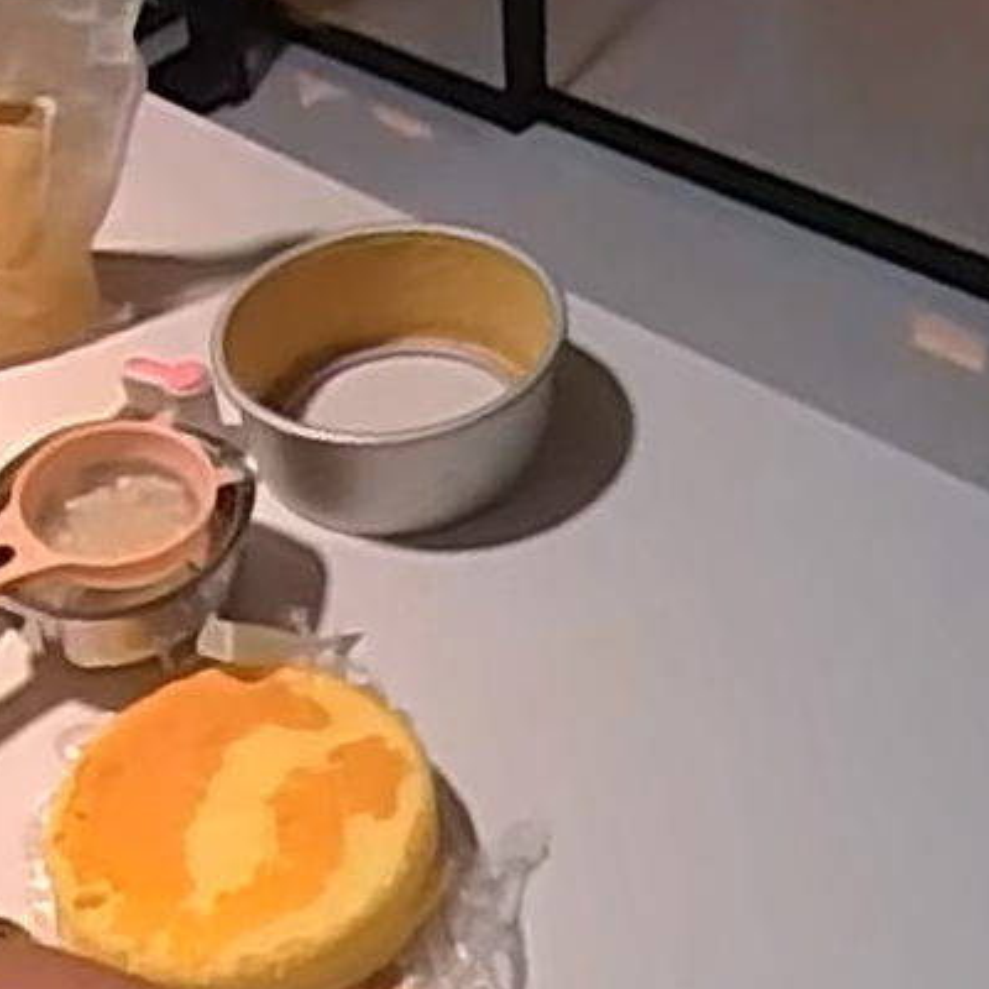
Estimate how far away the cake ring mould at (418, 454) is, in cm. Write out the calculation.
Opposite edges: (210, 347), (565, 345)
Real size ~ 17.1 cm
Apparent size = sqrt((565 - 210)**2 + (347 - 345)**2) = 355 px
Focal length ~ 1750 px
Distance from the camera = focal length * real size / apparent size = 1750 * 17.1 / 355 = 84.3 cm
